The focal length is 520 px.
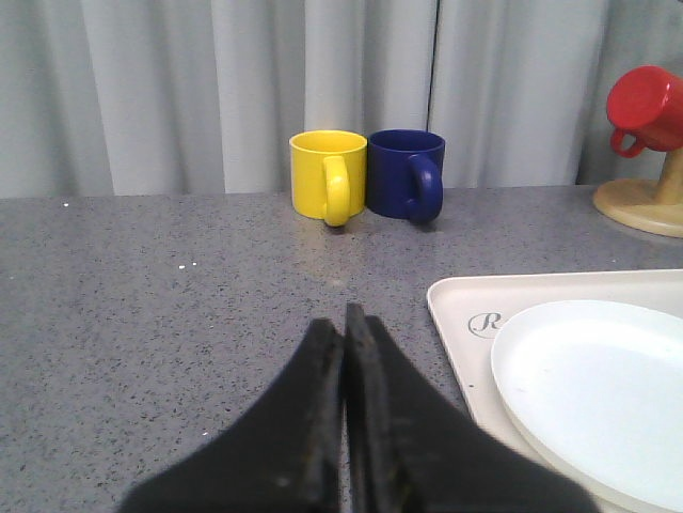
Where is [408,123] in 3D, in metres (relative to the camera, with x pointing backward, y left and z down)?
(-0.638, -0.080, -0.133)

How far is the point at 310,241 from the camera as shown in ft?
1.821

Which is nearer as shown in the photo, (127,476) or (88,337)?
(127,476)

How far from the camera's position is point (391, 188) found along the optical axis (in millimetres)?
591

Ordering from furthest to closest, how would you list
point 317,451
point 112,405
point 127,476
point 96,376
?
1. point 96,376
2. point 112,405
3. point 127,476
4. point 317,451

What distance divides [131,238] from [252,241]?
128mm

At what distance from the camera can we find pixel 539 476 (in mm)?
61

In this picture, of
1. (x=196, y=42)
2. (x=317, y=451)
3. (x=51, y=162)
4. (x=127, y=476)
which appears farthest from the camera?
(x=51, y=162)

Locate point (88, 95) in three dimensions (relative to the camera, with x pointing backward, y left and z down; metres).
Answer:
(-0.634, 0.306, -0.165)

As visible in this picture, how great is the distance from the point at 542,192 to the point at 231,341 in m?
0.461

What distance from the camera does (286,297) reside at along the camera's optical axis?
45.7 cm

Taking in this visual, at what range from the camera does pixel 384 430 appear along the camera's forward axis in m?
0.074

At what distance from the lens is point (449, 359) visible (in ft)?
1.217

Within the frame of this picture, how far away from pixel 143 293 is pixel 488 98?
46.2cm

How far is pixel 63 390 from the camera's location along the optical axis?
0.355 meters

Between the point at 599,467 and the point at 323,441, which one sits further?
the point at 599,467

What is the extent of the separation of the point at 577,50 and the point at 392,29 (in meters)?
0.217

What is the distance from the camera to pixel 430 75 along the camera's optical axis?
2.045ft

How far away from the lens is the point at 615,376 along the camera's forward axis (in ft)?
1.203

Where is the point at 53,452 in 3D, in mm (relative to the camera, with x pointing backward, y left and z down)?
(-310, 170, 129)

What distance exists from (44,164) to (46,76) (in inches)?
4.17

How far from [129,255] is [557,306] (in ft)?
1.304

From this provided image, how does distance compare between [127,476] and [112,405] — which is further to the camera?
[112,405]
